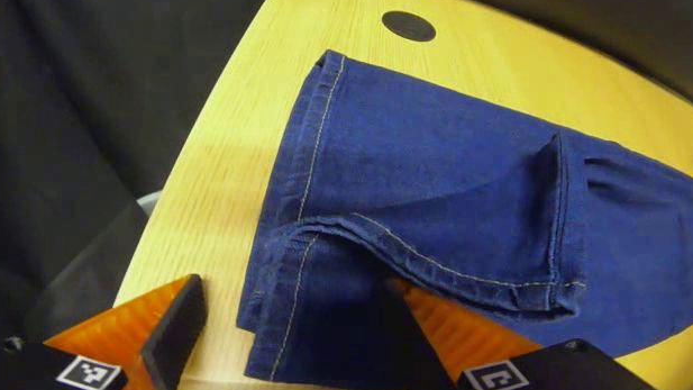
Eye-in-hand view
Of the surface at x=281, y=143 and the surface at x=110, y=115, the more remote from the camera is the surface at x=110, y=115.
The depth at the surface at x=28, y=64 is 284 mm.
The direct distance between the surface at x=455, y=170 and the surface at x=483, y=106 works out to 78 mm.
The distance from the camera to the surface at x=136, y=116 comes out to 493 mm.
